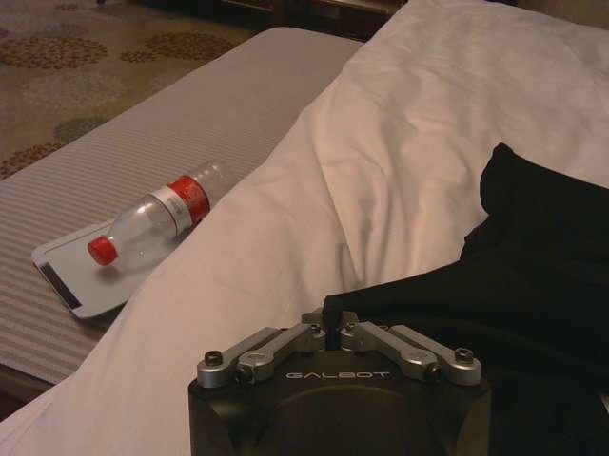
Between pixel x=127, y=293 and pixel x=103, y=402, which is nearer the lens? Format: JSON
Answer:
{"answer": "pixel x=103, y=402"}
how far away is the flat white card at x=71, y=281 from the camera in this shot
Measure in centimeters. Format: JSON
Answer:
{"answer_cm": 43}
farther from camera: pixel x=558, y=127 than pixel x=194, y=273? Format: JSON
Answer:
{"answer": true}
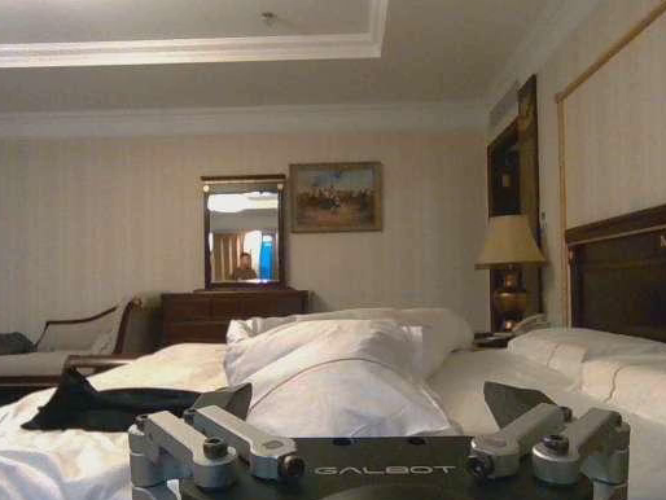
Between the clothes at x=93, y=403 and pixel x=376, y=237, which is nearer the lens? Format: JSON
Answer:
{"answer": "clothes at x=93, y=403"}
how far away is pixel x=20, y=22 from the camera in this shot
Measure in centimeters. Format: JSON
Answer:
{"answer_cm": 316}
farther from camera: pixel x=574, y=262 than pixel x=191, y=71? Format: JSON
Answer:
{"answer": false}
